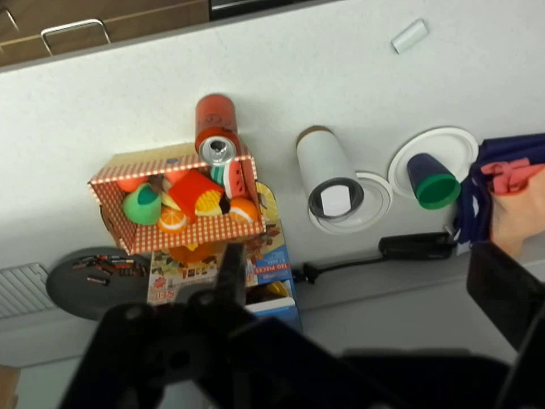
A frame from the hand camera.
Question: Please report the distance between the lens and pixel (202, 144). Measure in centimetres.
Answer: Roughly 60.9 cm.

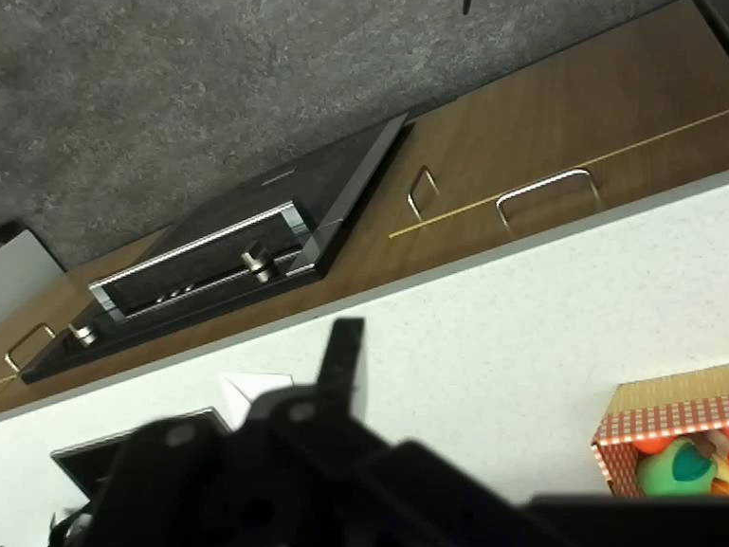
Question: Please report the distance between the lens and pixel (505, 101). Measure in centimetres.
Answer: Roughly 126.5 cm.

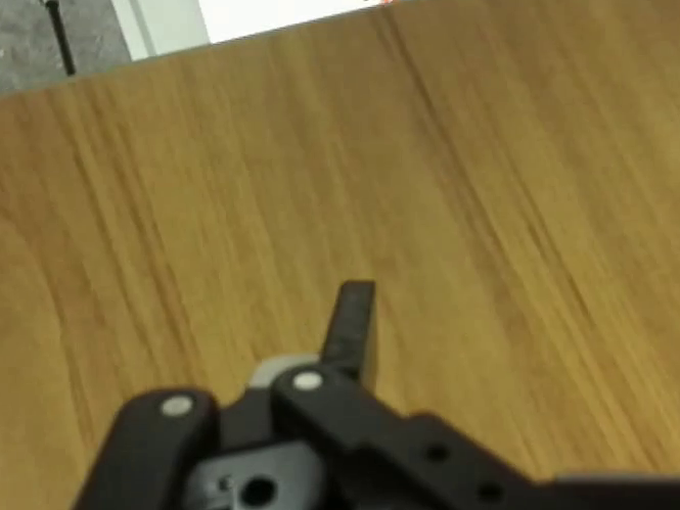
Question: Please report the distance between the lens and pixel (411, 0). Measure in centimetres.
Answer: Roughly 27.1 cm.

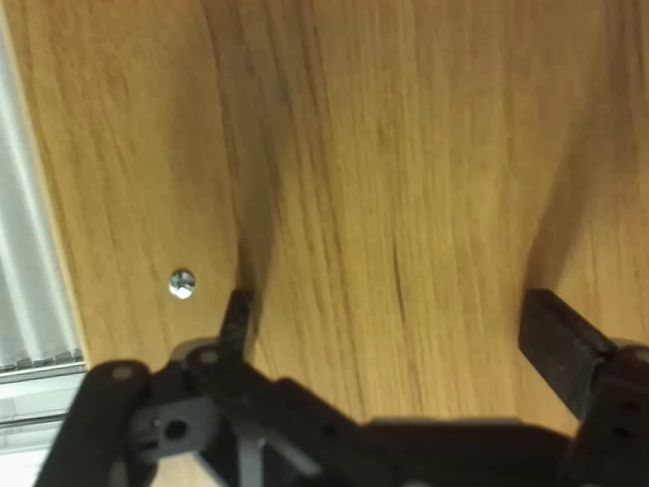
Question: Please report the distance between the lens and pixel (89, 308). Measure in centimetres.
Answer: Roughly 14.6 cm.

